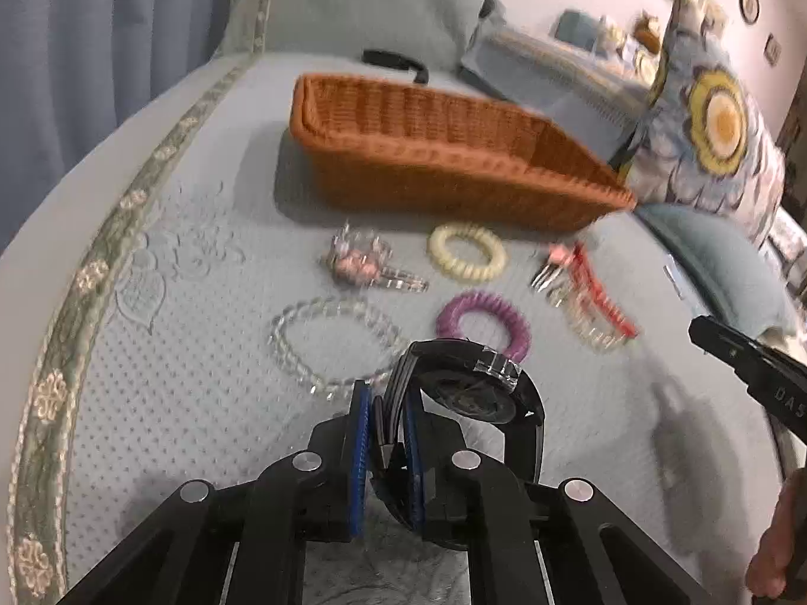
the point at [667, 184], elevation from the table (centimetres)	5.9
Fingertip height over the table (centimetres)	2.8
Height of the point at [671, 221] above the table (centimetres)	1.6
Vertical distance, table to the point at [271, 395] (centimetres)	0.0
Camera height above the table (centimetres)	14.3
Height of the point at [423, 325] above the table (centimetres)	0.0
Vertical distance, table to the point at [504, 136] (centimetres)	3.6
